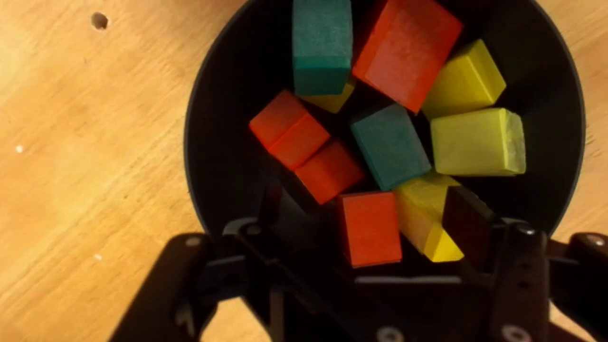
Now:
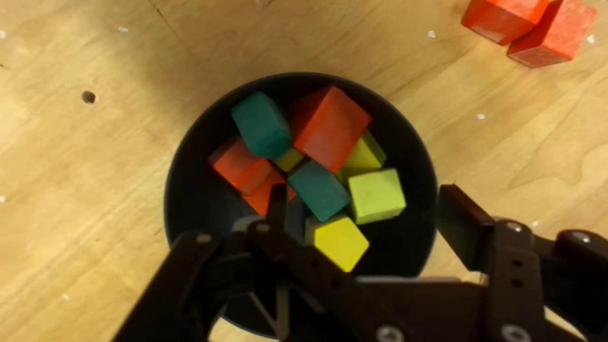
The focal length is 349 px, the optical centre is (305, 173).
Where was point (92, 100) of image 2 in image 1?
[104, 25]
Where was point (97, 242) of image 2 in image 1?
[125, 199]
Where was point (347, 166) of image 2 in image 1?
[435, 106]
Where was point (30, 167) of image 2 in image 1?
[44, 111]
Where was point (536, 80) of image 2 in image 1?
out of view
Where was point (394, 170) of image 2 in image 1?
[504, 111]
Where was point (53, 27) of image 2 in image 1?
out of view
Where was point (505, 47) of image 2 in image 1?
out of view
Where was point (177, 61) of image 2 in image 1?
out of view
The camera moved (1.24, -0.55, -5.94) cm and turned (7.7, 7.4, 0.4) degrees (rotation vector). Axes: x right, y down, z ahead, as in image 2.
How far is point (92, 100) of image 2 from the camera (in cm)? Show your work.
Same point in image 1: (104, 25)
Lens distortion: small
With the camera's turn undone = (104, 25) rotated by (-7.7, -7.4, -0.4) degrees = (50, 69)
Shift in x = 50 - 92 = -42 px
Pixels from centre = 50 - 305 = -255 px
Depth = (focal length * move right - pixels from centre * move ahead) / shift = (349 * 1.24 - (-255) * (-5.94)) / (-42) = (432.76 - 1514.7) / (-42) = -1081.94 / (-42) = 25.8 cm
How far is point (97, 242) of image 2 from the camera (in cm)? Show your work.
Same point in image 1: (125, 199)
Lens distortion: small
With the camera's turn undone = (125, 199) rotated by (-7.7, -7.4, -0.4) degrees = (59, 253)
Shift in x = 59 - 97 = -38 px
Pixels from centre = 59 - 305 = -246 px
Depth = (focal length * move right - pixels from centre * move ahead) / shift = (349 * 1.24 - (-246) * (-5.94)) / (-38) = (432.76 - 1461.24) / (-38) = -1028.48 / (-38) = 27.1 cm
